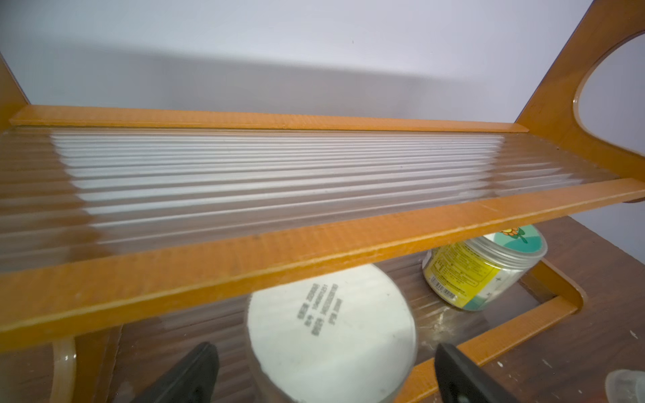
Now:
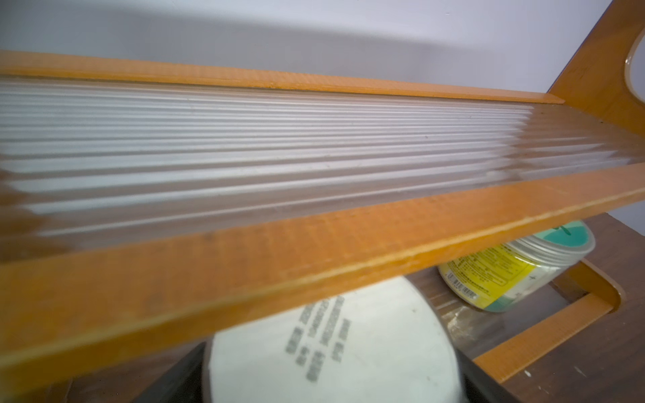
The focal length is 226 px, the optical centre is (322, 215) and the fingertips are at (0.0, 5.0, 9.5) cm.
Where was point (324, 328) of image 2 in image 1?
[323, 304]
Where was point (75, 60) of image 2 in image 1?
[146, 116]
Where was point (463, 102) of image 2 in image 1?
[439, 135]
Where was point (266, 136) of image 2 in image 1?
[282, 170]
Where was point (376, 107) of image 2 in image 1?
[363, 144]
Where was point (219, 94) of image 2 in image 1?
[245, 135]
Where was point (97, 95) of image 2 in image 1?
[162, 140]
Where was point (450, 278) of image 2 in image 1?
[433, 282]
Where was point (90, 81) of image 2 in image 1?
[155, 129]
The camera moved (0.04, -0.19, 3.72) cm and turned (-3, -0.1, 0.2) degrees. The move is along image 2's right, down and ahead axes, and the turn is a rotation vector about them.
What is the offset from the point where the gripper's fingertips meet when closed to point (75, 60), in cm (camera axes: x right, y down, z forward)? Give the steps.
In image 1: (146, 116)
Lens distortion: small
Corrected for the turn = (146, 116) rotated by (3, 0.1, -0.2) degrees = (142, 102)
Parallax in x = 142 − 75 = 67 px
Pixels from centre = 142 − 322 = -180 px
Depth = (focal length × move right − pixels from centre × move ahead) / parallax = (226 × 0.04 − (-180) × 3.72) / 67 = (9.04 − (-669.6)) / 67 = 678.64 / 67 = 10.1 cm
Right of the camera ≈ -11.0 cm
Down from the camera ≈ -6.5 cm
Offset = (right, down, depth) − fingertips = (-11.0, -6.5, 10.1) − (0.0, 5.0, 9.5) = (-11.0, -11.5, 0.6) cm
If I closed now, would that point be between the fingertips? no
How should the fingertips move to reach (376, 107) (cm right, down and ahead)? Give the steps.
In image 1: (363, 144)
Lens distortion: small, but non-square pixels can throw off triangulation
Depth by eye ≈ 13.9 cm
Right of the camera ≈ 3.3 cm
Down from the camera ≈ -6.2 cm
Offset = (right, down, depth) − fingertips = (3.3, -6.2, 13.9) − (0.0, 5.0, 9.5) = (3.3, -11.2, 4.4) cm
If I closed now, would that point be between the fingertips? no
